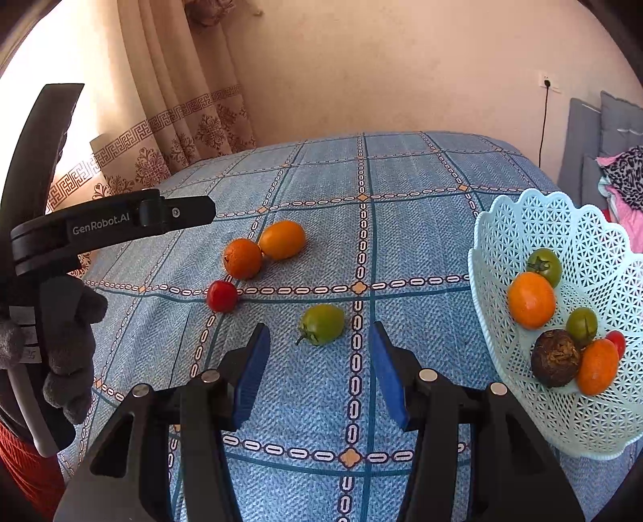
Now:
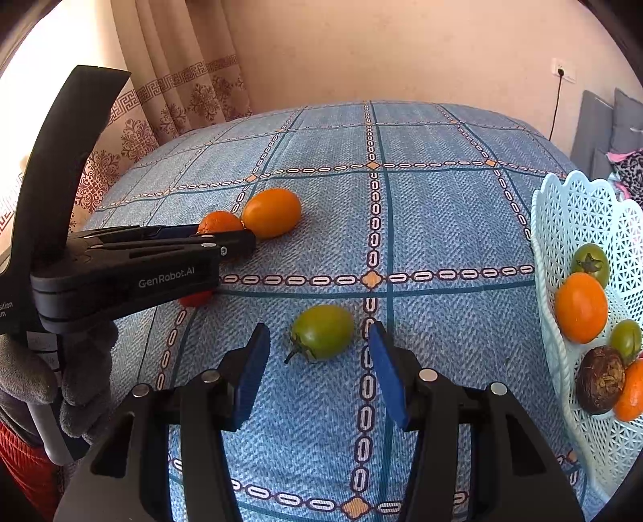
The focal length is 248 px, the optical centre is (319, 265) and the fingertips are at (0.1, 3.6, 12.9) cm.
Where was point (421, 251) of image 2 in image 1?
[397, 265]
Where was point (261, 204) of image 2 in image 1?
[273, 233]
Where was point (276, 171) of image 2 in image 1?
[283, 204]
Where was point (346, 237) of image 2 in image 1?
[340, 257]
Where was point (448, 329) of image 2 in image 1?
[416, 321]
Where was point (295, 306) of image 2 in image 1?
[302, 309]
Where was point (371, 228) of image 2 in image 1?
[360, 249]
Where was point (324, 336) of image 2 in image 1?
[323, 324]
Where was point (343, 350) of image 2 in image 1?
[337, 337]
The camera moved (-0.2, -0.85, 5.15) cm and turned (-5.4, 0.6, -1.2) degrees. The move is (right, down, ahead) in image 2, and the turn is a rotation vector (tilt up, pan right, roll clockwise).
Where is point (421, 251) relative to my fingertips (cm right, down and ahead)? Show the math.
Match in image 1: (397, 265)
Lens distortion: too large to triangulate
Depth by eye ≈ 15.1 cm
Right of the camera ≈ 6.6 cm
Down from the camera ≈ -0.9 cm
Offset = (right, down, depth) - fingertips = (6.6, -0.9, 15.1) - (0.1, 3.6, 12.9) = (6.5, -4.5, 2.2) cm
Is that point where the fingertips would close? no
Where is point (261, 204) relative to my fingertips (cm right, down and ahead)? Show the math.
Match in image 1: (273, 233)
Lens distortion: too large to triangulate
Depth by eye ≈ 16.5 cm
Right of the camera ≈ -4.0 cm
Down from the camera ≈ -4.2 cm
Offset = (right, down, depth) - fingertips = (-4.0, -4.2, 16.5) - (0.1, 3.6, 12.9) = (-4.1, -7.8, 3.6) cm
Is that point where the fingertips would close? no
